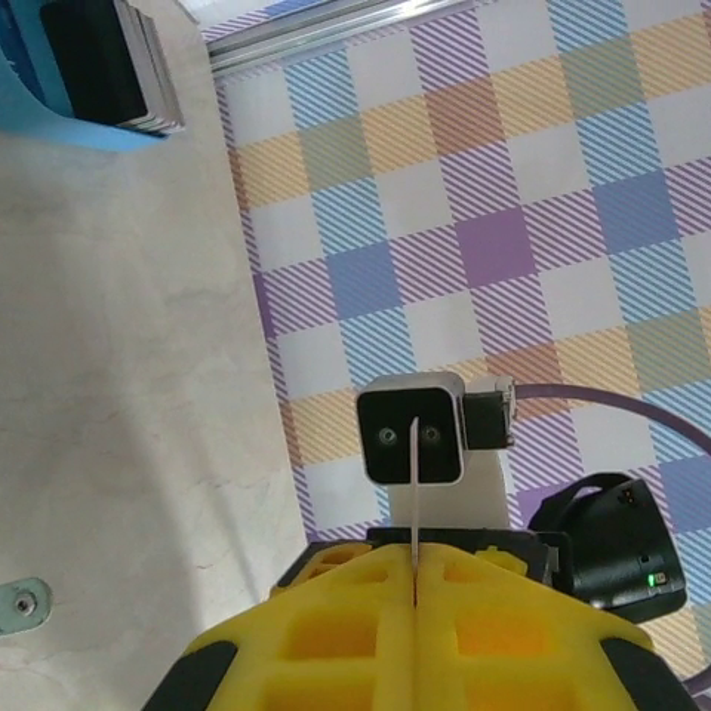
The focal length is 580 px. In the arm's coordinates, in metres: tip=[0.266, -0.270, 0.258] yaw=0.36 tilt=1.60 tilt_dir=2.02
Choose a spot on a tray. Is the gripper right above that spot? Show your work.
Tray: pixel (18, 104)
Where the gripper would land: left of the picture
Offset right in the picture ≈ -0.143 m (measured in the arm's xy plane; from this camera angle, the point appears right of the landing spot)
Offset up in the picture ≈ 0.292 m
Picture right, in the arm's axes = (cos(yaw), sin(yaw)) = (cos(0.36), sin(0.36)) = (0.936, 0.352)
Picture up, in the arm's axes = (-sin(yaw), cos(yaw)) = (-0.352, 0.936)
Move = offset right × picture right + offset up × picture up = -0.143 × (0.936, 0.352) + 0.292 × (-0.352, 0.936) = (-0.237, 0.223) m
New position = tip + move = (0.266, -0.270) + (-0.237, 0.223) = (0.029, -0.047) m
Distance to move = √((-0.237)² + 0.223²) = 0.325 m
Lined up (within 0.02 m)? 0.325 ≥ 0.02, so no
